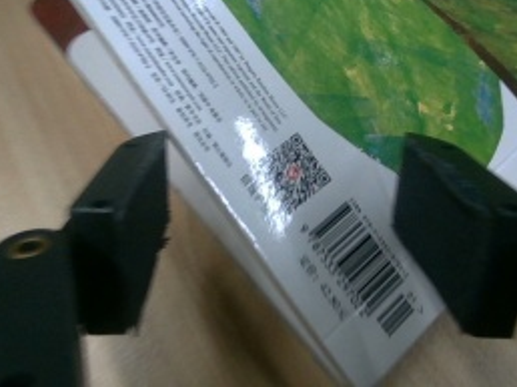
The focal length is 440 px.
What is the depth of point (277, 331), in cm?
11.5
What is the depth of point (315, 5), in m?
0.124
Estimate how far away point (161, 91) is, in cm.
10.7
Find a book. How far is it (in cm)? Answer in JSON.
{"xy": [289, 33], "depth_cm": 11.9}
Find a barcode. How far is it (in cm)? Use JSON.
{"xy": [357, 259], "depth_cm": 10.7}
